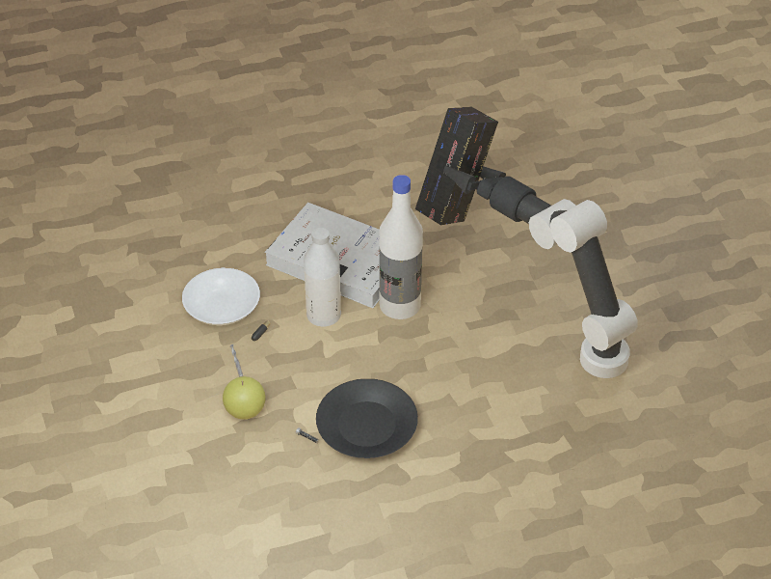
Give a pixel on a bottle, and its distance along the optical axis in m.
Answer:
[400,256], 2.496 m

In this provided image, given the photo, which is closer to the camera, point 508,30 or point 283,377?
point 283,377

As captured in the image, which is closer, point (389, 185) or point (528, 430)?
point (528, 430)

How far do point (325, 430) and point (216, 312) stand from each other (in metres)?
0.352

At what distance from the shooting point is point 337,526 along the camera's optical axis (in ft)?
7.528

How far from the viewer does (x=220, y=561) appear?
7.377 feet

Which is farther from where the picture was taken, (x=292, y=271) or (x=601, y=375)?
(x=292, y=271)

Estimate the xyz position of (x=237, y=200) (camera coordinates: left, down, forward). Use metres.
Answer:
(0.292, -0.176, 2.834)

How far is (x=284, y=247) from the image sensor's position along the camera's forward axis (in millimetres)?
2691

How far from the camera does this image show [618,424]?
2442 millimetres

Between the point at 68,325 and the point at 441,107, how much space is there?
0.936 m

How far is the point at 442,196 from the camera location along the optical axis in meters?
2.632

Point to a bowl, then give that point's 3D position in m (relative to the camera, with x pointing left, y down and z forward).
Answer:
(221, 296), at (0.303, 0.013, 2.644)

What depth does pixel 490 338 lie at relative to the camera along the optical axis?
2579 mm

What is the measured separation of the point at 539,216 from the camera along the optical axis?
98.03 inches

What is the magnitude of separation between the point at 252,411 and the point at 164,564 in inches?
12.04

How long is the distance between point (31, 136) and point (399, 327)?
92.8cm

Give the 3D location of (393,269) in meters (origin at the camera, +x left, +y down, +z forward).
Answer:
(-0.014, -0.035, 2.523)

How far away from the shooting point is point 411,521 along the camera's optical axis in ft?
7.551
